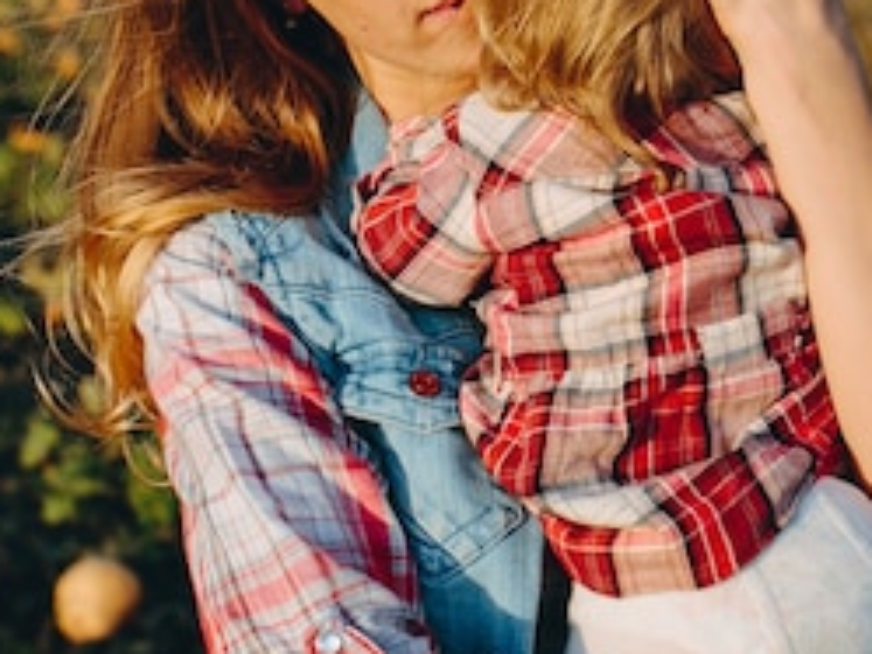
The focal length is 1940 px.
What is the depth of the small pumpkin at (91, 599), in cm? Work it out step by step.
Edges: (97, 553), (97, 643)
Physical span: about 19.1 cm
Span in the image = 643 - 553 = 90 px
Depth = focal length * physical span / span in the image = 1940 * 19.1 / 90 = 411.7 cm
